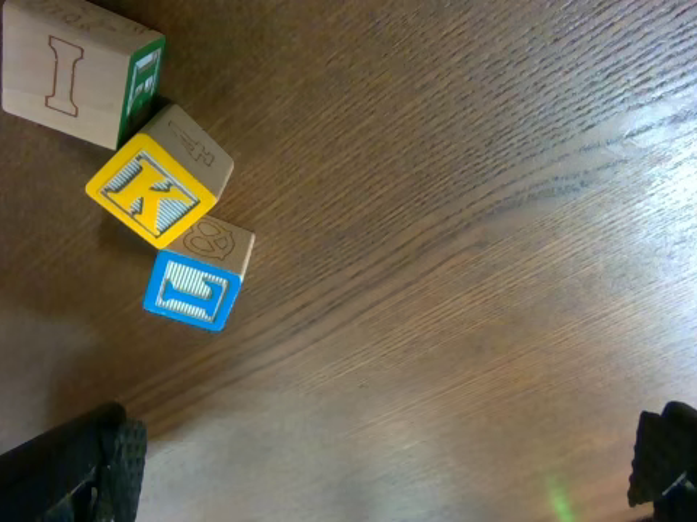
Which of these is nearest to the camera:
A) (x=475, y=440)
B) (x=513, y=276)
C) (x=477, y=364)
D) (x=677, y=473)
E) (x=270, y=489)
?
(x=677, y=473)

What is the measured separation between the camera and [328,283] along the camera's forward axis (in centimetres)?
21.0

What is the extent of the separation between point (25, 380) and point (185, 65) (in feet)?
0.616

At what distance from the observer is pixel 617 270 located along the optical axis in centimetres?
20.8

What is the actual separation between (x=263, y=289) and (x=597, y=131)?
0.149 metres

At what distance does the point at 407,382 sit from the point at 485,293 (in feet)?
0.223

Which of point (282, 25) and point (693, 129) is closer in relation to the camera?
point (282, 25)

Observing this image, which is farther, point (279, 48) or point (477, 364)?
point (477, 364)

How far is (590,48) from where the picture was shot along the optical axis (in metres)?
0.153

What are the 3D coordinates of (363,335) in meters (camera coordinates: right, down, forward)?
(0.008, 0.036, 0.229)

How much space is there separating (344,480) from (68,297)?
0.648 ft

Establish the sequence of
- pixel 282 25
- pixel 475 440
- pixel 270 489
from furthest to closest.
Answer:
pixel 270 489 > pixel 475 440 > pixel 282 25

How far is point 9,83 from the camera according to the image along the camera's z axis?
0.129 metres

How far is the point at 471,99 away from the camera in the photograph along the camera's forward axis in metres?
0.163

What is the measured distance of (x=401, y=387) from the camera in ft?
0.826

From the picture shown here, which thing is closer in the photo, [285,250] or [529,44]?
[529,44]

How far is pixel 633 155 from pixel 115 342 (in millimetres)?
241

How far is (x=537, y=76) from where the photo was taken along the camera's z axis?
6.24 inches

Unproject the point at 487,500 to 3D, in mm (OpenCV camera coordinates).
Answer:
(97, 168, 326)

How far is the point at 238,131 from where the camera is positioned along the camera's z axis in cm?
16.9

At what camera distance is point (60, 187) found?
0.181 m

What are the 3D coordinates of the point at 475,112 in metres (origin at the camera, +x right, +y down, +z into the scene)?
(0.045, -0.053, 0.166)
